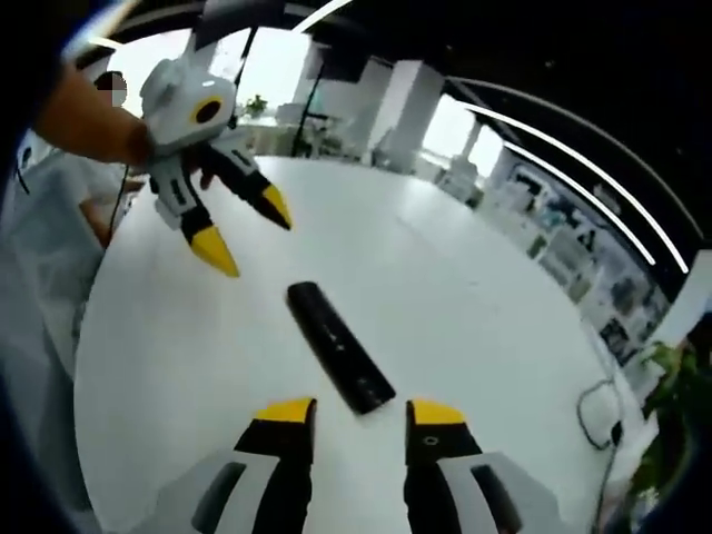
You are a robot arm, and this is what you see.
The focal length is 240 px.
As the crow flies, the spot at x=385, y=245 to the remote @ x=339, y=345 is 0.24 m.
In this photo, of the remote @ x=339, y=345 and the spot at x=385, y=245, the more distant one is the spot at x=385, y=245.
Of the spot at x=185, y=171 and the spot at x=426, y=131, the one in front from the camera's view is the spot at x=185, y=171.
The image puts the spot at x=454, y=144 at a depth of 3.79 m.
